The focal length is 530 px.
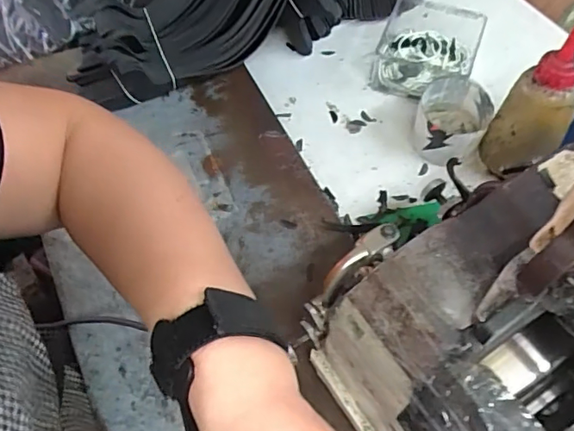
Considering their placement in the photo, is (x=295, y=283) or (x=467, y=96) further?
(x=467, y=96)

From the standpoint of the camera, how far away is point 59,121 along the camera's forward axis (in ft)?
0.996

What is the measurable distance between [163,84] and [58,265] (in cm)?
19.6

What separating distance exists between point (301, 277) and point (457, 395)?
200mm

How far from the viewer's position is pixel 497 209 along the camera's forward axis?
341 mm

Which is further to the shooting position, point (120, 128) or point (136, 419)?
point (136, 419)

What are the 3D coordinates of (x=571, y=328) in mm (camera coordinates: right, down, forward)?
(157, 62, 294)

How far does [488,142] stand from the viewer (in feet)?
1.654

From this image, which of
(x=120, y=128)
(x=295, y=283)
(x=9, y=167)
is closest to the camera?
(x=9, y=167)

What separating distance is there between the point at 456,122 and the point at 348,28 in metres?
0.178

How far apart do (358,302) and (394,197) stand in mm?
202

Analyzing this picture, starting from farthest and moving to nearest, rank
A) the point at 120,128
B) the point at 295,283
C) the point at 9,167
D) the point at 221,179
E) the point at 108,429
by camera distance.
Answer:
the point at 221,179
the point at 295,283
the point at 108,429
the point at 120,128
the point at 9,167

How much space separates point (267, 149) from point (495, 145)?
0.708ft

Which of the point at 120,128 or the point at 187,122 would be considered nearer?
the point at 120,128

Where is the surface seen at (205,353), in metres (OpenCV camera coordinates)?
(-0.034, 0.057, 0.221)

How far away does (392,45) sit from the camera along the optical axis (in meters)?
0.586

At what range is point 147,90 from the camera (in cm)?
51.9

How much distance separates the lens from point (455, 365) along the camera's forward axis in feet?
0.959

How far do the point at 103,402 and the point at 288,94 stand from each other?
13.53 inches

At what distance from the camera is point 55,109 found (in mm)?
304

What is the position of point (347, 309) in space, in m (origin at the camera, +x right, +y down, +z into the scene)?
(0.038, 0.059, 0.334)

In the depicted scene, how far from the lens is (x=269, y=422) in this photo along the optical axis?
203 mm

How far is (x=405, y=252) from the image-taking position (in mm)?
320
